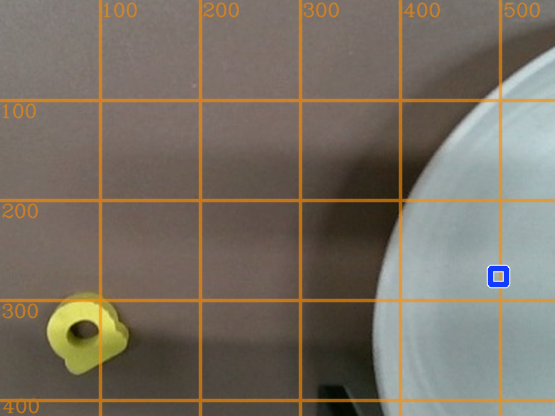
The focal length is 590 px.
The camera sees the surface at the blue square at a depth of 20.3 cm.
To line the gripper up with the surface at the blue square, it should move 11.6 cm right and 2.4 cm up.
